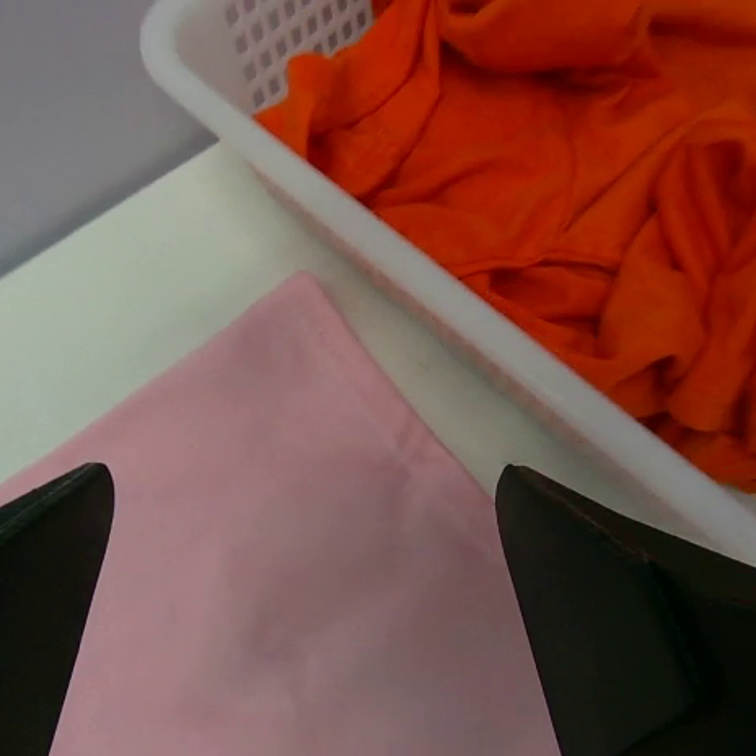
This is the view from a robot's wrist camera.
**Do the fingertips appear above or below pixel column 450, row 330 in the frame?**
below

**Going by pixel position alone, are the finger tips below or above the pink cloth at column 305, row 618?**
above

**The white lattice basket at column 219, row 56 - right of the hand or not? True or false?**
false

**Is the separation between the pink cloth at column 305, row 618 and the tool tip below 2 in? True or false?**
false

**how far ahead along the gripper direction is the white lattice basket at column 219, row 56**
8.0 in

